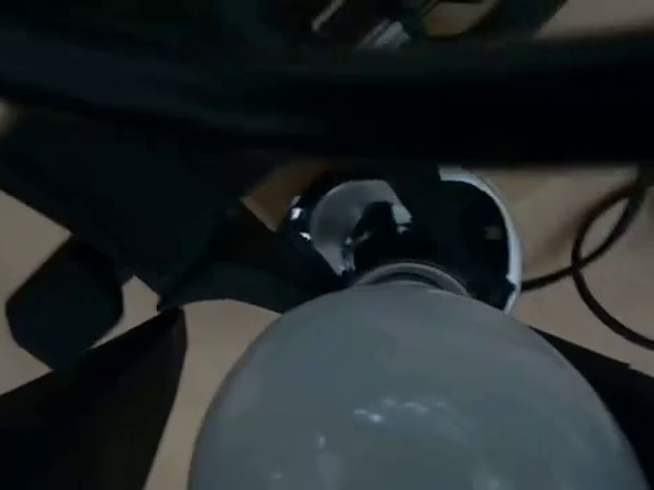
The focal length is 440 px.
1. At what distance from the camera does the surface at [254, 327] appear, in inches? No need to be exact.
8 in.
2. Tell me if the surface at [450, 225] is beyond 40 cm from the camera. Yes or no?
No.
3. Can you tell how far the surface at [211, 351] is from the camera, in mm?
213 mm.
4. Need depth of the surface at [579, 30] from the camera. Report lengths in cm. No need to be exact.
18 cm.
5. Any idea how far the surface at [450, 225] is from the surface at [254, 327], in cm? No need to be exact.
10 cm.
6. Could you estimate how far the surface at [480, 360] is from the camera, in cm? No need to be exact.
6 cm.
